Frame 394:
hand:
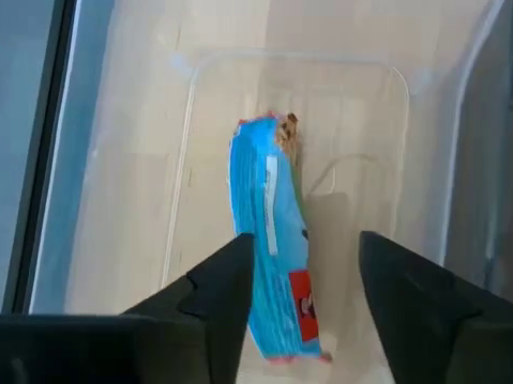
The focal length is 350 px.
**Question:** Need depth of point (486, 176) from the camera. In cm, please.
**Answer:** It's roughly 16.1 cm from the lens.

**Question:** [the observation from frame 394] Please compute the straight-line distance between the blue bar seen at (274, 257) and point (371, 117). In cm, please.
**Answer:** My estimate is 8.7 cm.

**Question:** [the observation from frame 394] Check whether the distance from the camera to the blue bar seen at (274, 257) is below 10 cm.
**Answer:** No.

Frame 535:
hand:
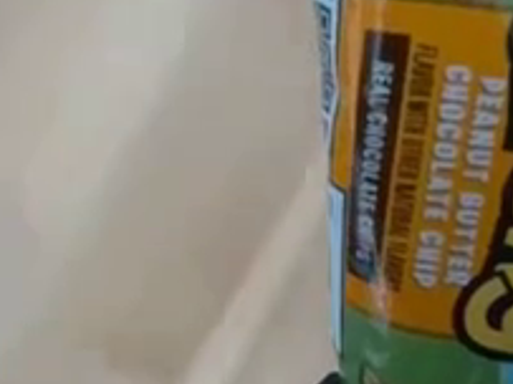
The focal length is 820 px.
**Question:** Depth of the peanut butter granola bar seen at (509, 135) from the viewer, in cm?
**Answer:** About 7.1 cm.

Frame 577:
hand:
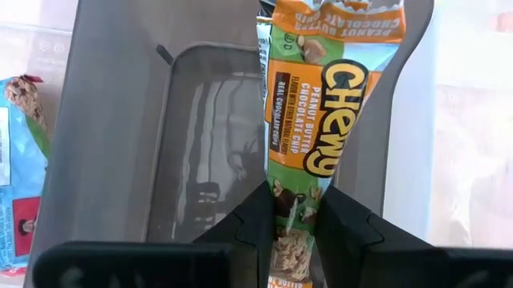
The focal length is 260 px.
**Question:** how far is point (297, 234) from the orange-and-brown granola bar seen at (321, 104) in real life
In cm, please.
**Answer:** Straight line: 4.6 cm.

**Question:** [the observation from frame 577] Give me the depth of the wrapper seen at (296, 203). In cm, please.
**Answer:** Somewhere near 8.2 cm.

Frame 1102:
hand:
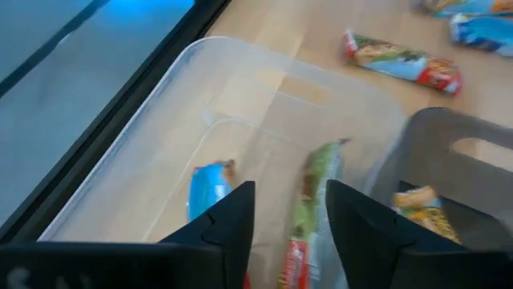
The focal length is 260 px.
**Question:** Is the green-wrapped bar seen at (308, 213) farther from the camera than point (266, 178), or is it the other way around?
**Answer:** Looks like point (266, 178).

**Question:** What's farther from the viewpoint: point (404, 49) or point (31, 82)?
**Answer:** Farther: point (31, 82)

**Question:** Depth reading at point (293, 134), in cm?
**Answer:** It's roughly 22.7 cm from the lens.

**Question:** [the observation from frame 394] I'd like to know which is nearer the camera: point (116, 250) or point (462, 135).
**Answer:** The closer one is point (462, 135).

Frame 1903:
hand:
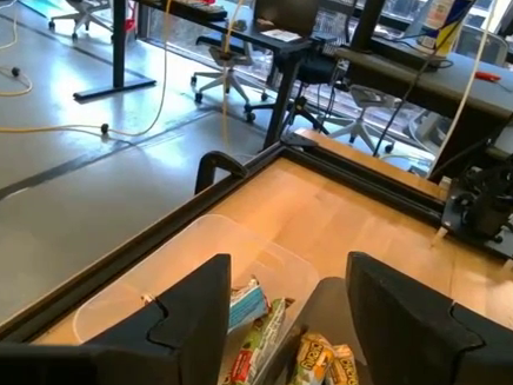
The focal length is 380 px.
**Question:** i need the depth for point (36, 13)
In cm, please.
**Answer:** Point (36, 13) sits about 392.9 cm away.

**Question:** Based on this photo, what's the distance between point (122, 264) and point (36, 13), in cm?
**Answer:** About 456.5 cm, straight-line.

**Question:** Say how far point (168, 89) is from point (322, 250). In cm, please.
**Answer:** About 290.5 cm, straight-line.

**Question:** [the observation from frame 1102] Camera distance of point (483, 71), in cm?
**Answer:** Maybe 27.6 cm.

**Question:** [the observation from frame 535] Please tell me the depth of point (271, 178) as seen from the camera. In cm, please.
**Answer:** The camera is 22.1 cm from point (271, 178).

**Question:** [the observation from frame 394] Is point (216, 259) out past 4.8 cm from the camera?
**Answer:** Yes.

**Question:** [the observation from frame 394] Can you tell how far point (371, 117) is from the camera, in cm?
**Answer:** Its depth is about 17.5 cm.

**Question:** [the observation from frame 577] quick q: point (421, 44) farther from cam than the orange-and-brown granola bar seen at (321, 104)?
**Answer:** Yes.

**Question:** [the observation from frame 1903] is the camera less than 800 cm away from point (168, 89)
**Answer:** Yes.

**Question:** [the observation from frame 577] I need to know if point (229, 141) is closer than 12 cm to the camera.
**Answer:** No.

